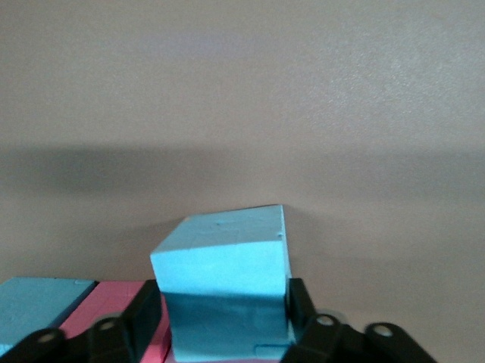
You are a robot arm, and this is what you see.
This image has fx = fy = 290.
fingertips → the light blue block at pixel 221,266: 3.8 centimeters
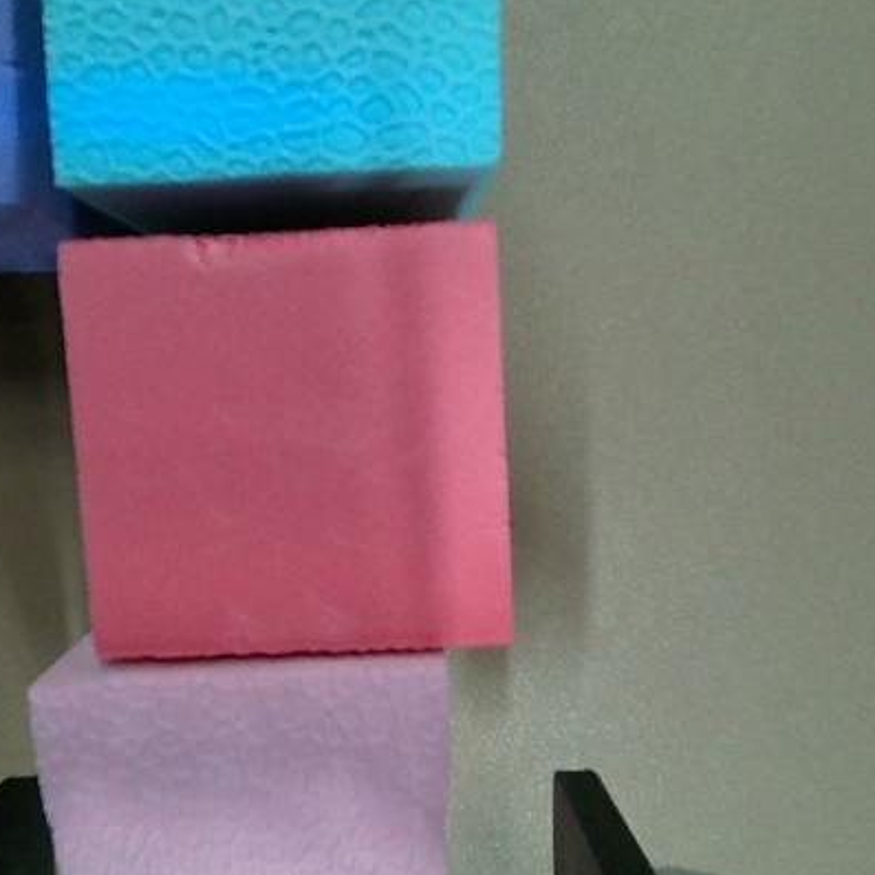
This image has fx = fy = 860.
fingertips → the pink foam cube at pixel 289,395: 8.5 centimeters
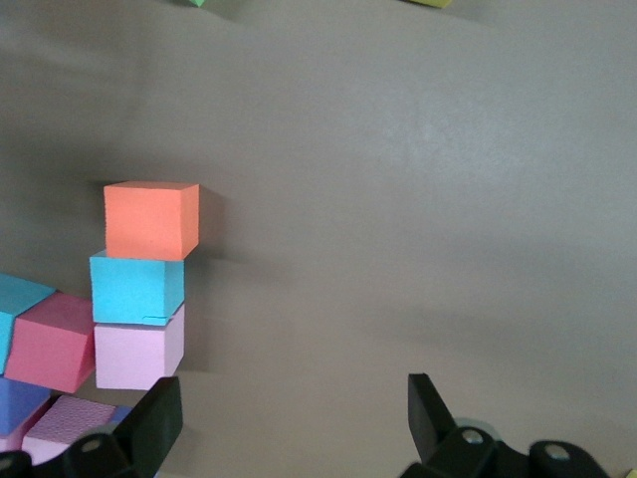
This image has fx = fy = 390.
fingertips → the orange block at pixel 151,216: 21.0 centimeters
